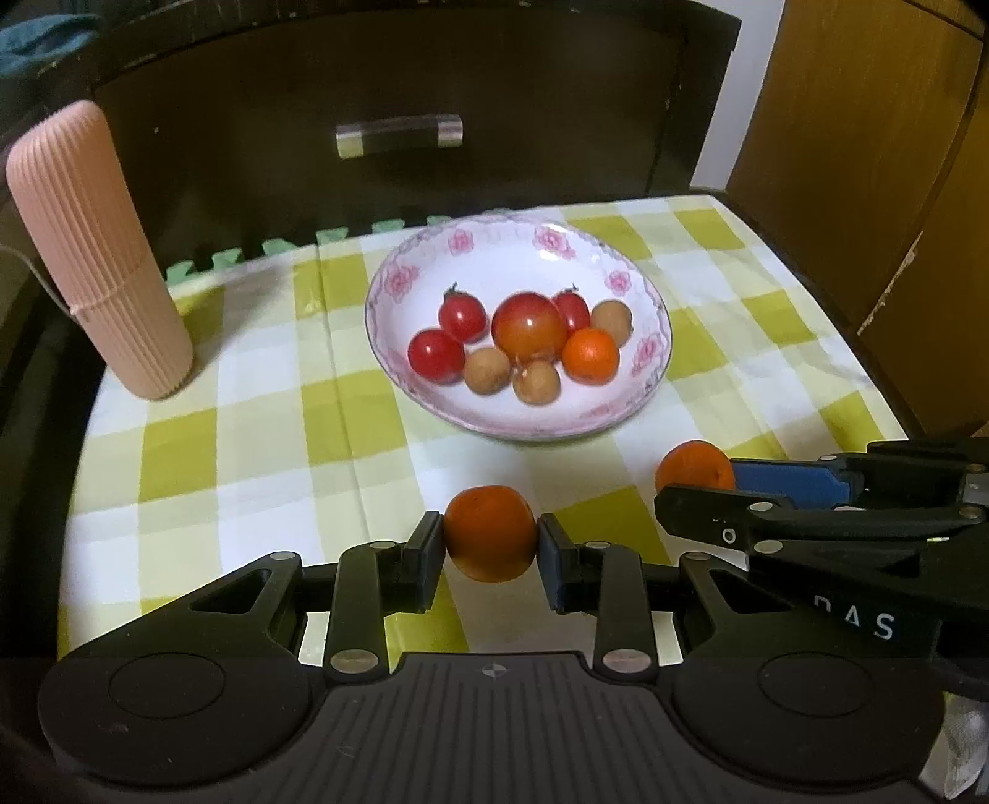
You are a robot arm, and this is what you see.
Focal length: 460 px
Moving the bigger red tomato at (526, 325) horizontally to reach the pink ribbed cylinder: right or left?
Left
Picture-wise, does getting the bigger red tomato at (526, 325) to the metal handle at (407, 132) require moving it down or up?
Up
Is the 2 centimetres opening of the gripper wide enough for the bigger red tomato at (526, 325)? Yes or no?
No
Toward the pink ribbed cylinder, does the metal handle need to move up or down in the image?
Down
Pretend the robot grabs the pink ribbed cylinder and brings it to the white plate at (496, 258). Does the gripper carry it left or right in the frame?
Right
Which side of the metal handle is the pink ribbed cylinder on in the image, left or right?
Left
